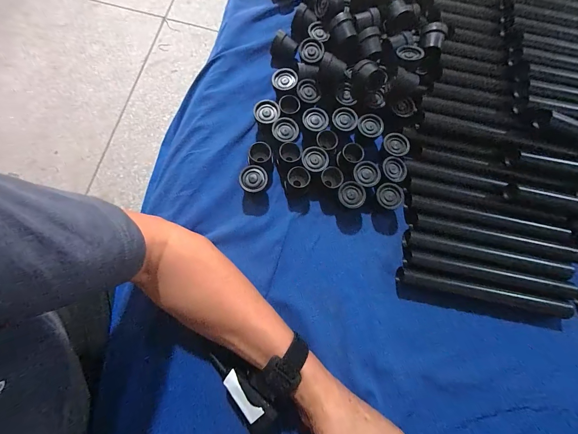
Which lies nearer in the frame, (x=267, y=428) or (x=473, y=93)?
(x=267, y=428)

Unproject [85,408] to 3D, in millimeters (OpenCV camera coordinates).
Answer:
(-232, 218, 302)

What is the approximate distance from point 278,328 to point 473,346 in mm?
259

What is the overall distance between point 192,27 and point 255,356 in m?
1.595

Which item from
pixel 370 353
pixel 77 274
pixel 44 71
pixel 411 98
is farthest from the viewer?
pixel 44 71

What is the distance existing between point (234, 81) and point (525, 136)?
1.380ft

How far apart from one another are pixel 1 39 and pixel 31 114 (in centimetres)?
44.4

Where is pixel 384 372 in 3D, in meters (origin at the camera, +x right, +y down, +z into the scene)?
(0.118, 0.191, 0.326)

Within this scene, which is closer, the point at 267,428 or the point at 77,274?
the point at 77,274

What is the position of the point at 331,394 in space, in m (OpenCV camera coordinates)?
(0.042, 0.173, 0.258)

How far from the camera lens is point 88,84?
119.1cm

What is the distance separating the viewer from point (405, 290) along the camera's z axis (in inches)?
13.49

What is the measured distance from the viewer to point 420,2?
429mm

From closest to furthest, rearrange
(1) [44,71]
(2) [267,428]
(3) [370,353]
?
1. (2) [267,428]
2. (3) [370,353]
3. (1) [44,71]

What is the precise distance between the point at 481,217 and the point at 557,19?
329mm

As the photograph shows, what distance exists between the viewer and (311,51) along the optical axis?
38.9 centimetres

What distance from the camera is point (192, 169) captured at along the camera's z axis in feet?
1.199

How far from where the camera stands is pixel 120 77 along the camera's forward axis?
1212mm

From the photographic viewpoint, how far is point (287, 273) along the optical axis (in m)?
0.341

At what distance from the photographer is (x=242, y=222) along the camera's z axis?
352mm

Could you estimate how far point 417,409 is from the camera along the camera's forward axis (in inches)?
12.52

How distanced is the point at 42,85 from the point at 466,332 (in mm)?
1714

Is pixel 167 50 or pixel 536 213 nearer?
pixel 536 213
